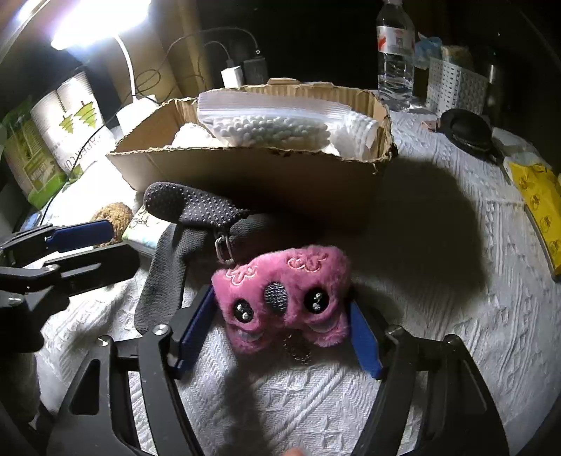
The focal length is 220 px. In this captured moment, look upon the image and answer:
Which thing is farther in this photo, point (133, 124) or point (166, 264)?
point (133, 124)

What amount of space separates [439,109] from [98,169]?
0.651 meters

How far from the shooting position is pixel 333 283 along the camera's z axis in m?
0.097

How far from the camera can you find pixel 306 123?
0.390ft

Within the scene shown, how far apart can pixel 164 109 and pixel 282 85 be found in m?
0.162

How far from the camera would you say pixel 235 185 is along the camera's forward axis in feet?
0.465

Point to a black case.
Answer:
(463, 132)

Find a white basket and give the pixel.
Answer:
(452, 88)

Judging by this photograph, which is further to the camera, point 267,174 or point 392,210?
point 392,210

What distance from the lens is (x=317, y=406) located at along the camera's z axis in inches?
3.26

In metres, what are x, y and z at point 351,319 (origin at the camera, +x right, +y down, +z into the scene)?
(0.036, 0.044, 0.094)

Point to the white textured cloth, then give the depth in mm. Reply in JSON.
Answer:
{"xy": [438, 316], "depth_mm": 99}

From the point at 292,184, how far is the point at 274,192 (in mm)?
16

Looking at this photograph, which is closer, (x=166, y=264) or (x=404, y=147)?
(x=166, y=264)

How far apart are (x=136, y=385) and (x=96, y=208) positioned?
0.777ft

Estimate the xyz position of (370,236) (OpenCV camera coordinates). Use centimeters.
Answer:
(6.5, 0.6, 14.4)

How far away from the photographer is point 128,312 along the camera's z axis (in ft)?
0.416

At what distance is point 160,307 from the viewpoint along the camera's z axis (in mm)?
106

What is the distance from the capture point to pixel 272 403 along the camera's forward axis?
86mm

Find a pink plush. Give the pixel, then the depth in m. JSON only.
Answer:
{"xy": [284, 298], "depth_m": 0.096}

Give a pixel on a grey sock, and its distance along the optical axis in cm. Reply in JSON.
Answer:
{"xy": [196, 210], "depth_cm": 12.1}

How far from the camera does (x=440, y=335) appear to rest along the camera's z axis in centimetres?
9.2
